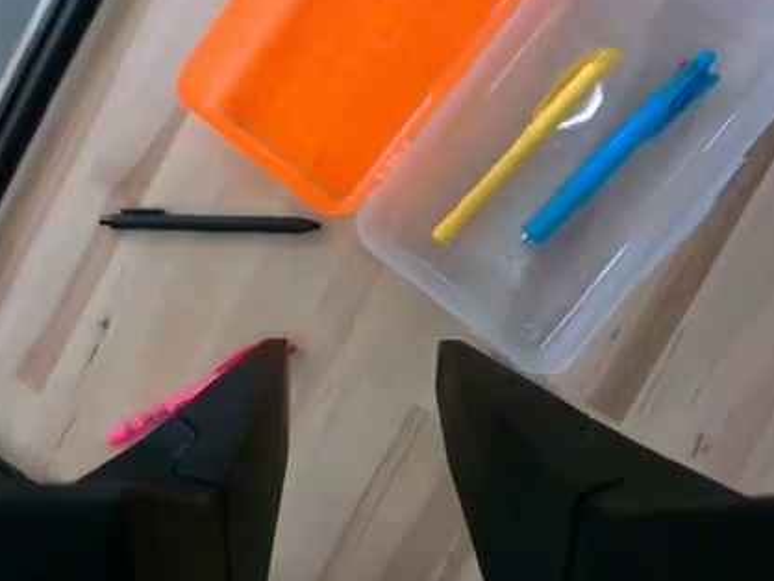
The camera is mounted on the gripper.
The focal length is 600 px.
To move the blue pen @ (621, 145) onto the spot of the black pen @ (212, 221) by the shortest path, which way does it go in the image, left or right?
left

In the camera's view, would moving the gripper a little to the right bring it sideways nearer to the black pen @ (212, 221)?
no

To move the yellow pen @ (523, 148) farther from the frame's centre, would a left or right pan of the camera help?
left

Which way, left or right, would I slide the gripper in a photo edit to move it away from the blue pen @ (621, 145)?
left

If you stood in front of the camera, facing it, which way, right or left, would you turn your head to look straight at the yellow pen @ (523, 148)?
left

